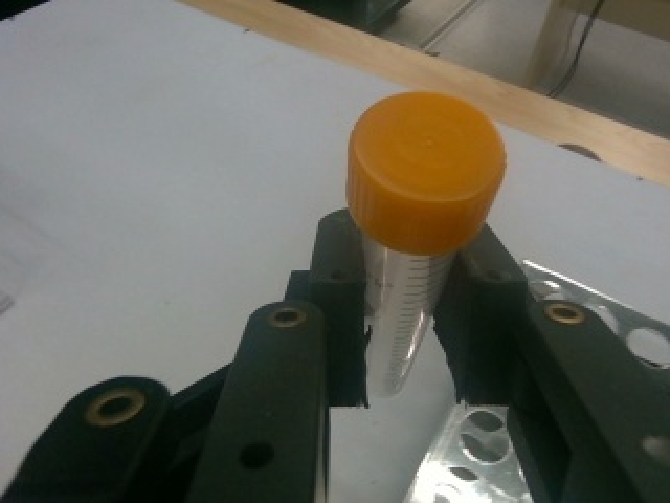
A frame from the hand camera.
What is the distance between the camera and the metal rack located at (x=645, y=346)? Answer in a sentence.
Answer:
Seen from the camera, the metal rack located at (x=645, y=346) lies at a depth of 18.2 centimeters.
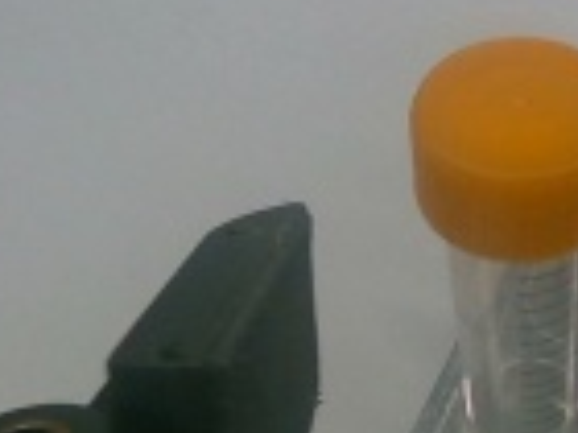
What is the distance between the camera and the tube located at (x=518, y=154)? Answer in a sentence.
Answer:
Seen from the camera, the tube located at (x=518, y=154) lies at a depth of 7.9 centimeters.
